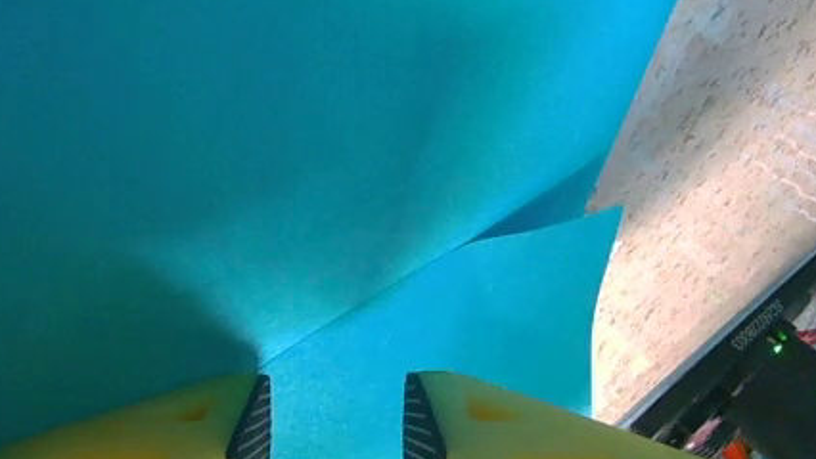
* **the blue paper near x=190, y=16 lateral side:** left
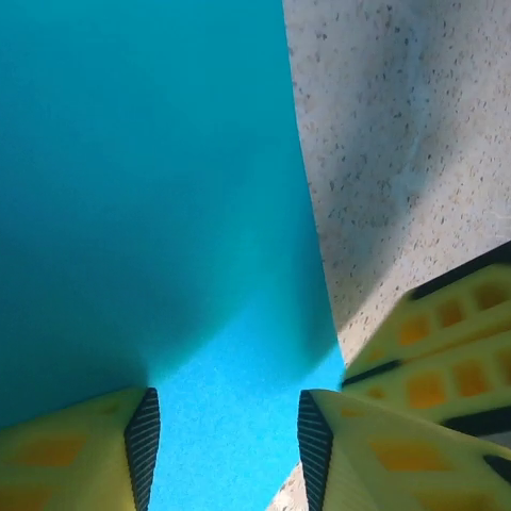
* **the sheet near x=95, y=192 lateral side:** left
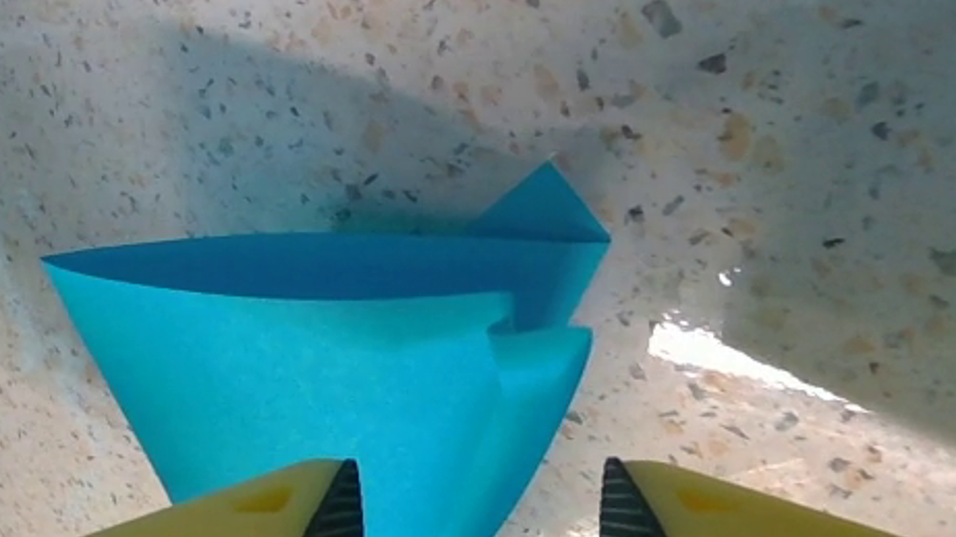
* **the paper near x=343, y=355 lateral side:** left
